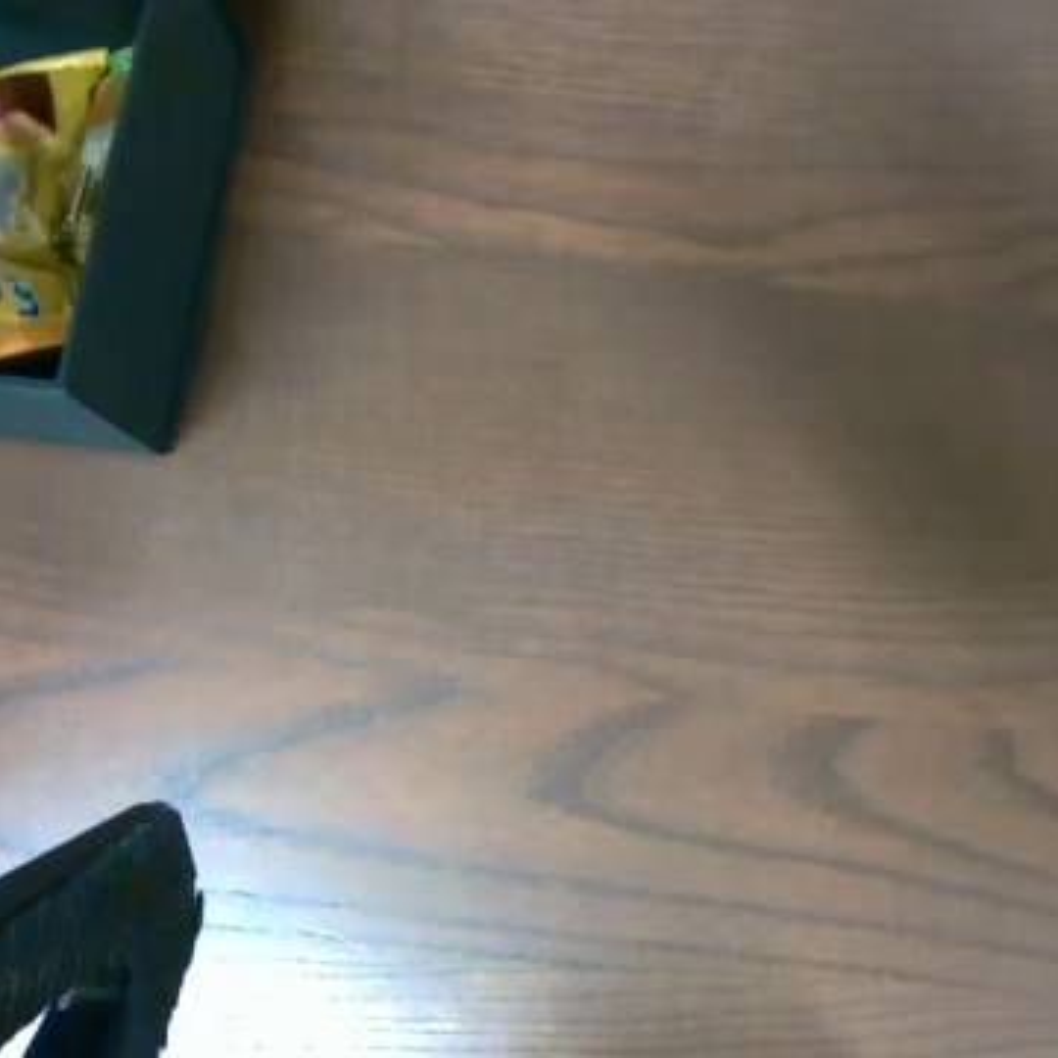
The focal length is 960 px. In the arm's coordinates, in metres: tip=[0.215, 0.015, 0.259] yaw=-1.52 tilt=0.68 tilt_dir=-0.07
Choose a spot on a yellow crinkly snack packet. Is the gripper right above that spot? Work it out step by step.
Yellow crinkly snack packet: at (7, 174)
Where the gripper would land: (575, 794)
Offset right in the image ≈ -0.215 m
Offset up in the image ≈ 0.220 m
Image right, in the arm's axes = (cos(yaw), sin(yaw)) = (cos(-1.52), sin(-1.52)) = (0.051, -0.999)
Image up, in the arm's axes = (-sin(yaw), cos(yaw)) = (0.999, 0.051)
Move = offset right × image right + offset up × image up = -0.215 × (0.051, -0.999) + 0.220 × (0.999, 0.051) = (0.209, 0.226) m
New position = tip + move = (0.215, 0.015) + (0.209, 0.226) = (0.424, 0.241) m
Distance to move = √(0.209² + 0.226²) = 0.308 m
Lined up (within 0.02 m)? 0.308 ≥ 0.02, so no
